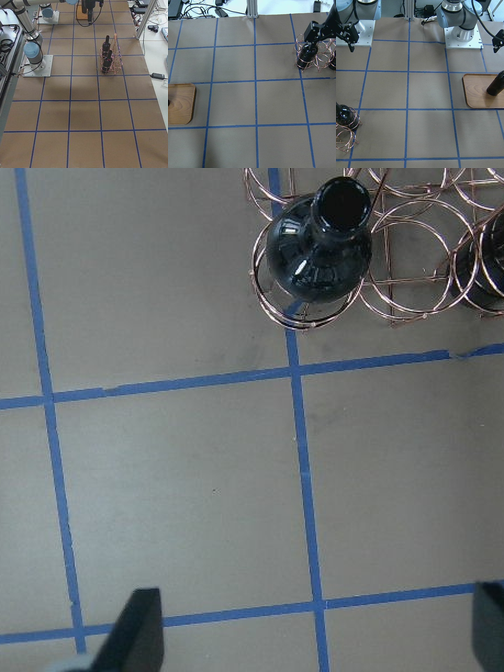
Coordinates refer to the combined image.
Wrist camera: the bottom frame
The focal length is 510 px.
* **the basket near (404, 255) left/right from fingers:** right: 112 millimetres
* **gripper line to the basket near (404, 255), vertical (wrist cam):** up: 169 millimetres
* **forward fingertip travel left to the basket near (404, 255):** 358 millimetres
